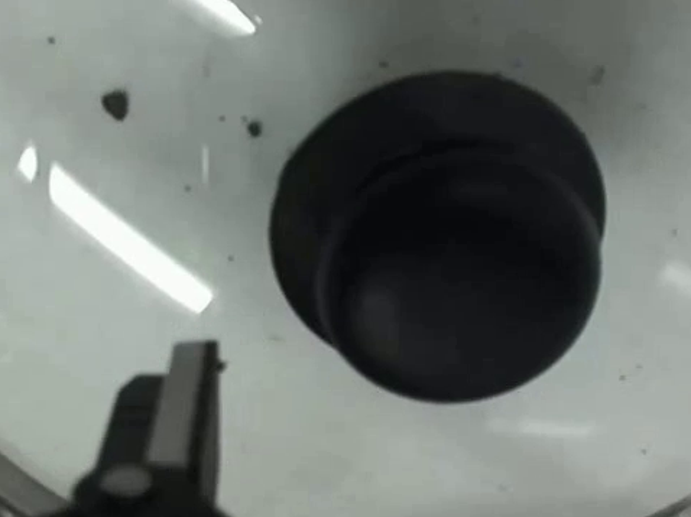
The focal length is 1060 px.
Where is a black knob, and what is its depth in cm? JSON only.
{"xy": [437, 204], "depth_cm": 16.7}
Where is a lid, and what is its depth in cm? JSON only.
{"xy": [469, 71], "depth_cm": 21.2}
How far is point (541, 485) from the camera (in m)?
0.264
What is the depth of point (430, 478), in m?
0.262
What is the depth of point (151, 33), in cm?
20.6
